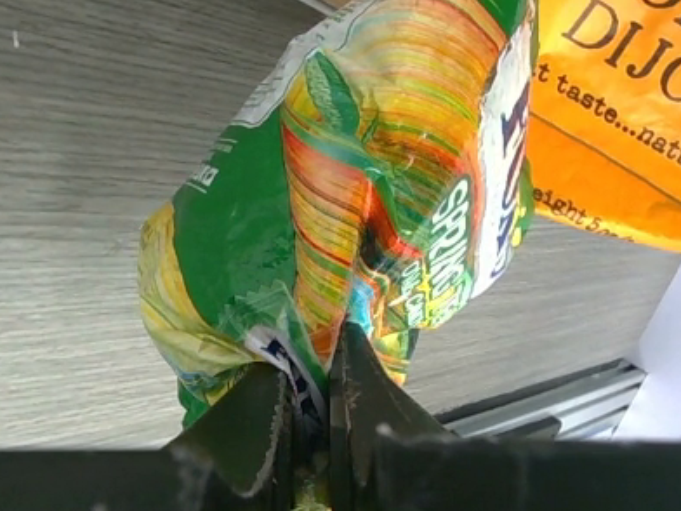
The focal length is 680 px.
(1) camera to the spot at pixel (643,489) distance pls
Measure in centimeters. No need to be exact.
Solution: Around 3 centimeters.
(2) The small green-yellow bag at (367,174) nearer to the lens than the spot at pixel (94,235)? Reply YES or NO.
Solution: YES.
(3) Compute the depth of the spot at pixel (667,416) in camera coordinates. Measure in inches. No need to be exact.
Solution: Roughly 29 inches from the viewpoint.
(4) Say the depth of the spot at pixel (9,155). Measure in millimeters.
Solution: The depth is 177 millimeters.
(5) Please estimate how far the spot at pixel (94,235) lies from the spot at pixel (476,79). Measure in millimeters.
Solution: It's about 131 millimeters.
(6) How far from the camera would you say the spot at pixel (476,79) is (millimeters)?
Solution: 124 millimeters or so.
